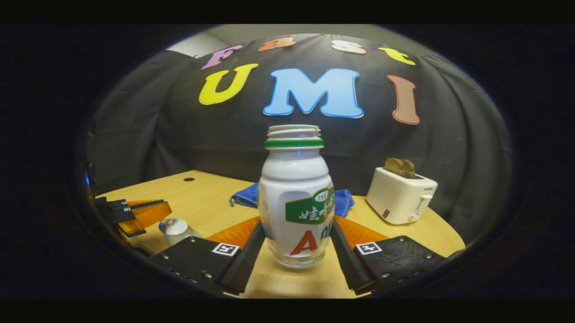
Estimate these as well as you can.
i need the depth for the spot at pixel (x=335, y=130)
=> 16.9 in
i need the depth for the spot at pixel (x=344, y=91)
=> 14.2 in
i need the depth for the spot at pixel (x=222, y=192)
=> 17.5 in
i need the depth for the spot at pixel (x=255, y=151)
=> 21.2 in
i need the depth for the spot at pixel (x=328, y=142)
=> 17.7 in
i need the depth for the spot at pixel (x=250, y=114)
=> 19.1 in
